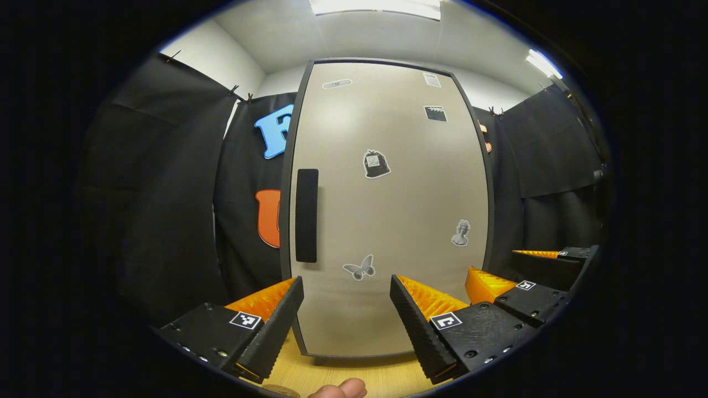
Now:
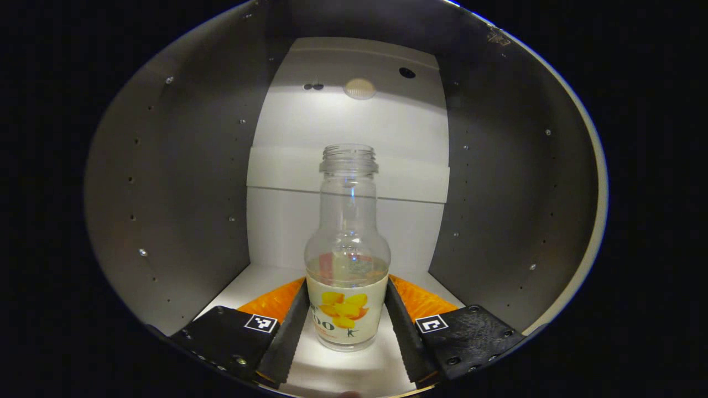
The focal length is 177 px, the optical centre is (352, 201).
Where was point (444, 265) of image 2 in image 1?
hidden
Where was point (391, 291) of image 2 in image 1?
on the gripper
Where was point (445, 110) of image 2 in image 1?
hidden
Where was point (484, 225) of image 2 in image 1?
hidden
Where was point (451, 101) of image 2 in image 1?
hidden
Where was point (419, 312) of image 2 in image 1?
on the gripper
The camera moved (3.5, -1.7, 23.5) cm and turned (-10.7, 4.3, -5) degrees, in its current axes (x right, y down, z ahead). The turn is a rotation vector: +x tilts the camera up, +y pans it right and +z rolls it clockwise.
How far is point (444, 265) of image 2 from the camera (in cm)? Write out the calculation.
Same point in image 1: hidden, so can't triangulate
Estimated depth ≈ 25.6 cm
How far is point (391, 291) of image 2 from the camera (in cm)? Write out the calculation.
Same point in image 1: it moves with the camera, so can't triangulate
Estimated depth ≈ 11.5 cm
